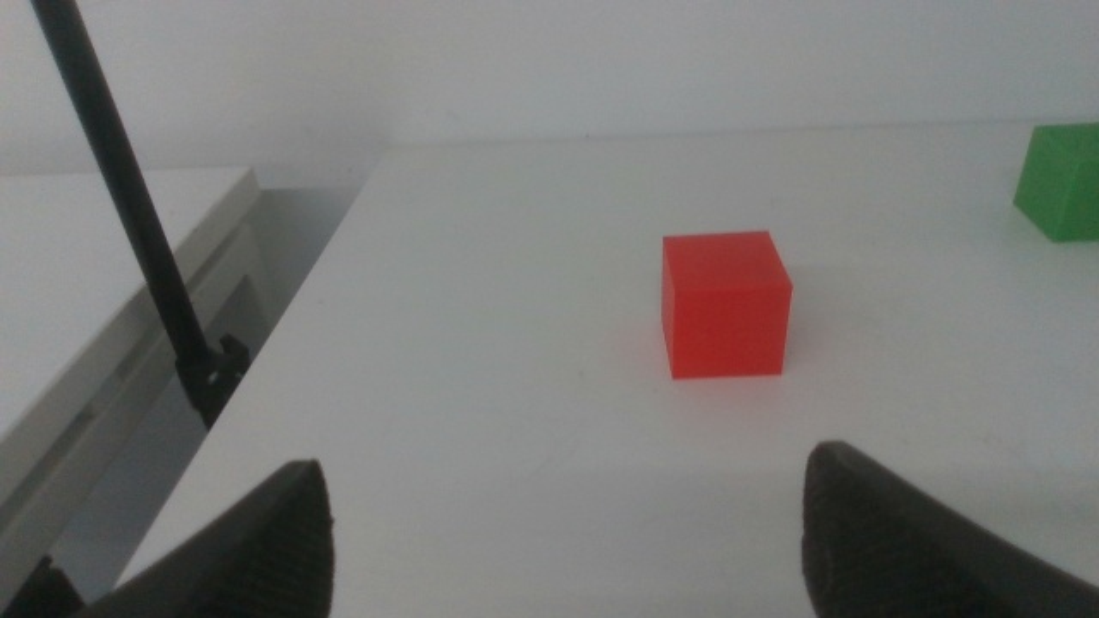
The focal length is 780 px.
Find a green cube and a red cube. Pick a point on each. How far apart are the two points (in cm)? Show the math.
Green cube: at (1062, 177), depth ≈ 44.1 cm
Red cube: at (727, 304), depth ≈ 33.9 cm
Gap across the image ≈ 22.3 cm
Depth gap = 44.1 - 33.9 = 10.2 cm
Total distance = √(gap across the image² + depth gap²) = √(22.3² + 10.2²) = 24.5 cm
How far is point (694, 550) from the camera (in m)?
0.286
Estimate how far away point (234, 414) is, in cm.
37.8
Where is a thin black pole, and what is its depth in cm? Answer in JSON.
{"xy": [127, 224], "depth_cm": 43.1}
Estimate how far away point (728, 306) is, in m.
0.340
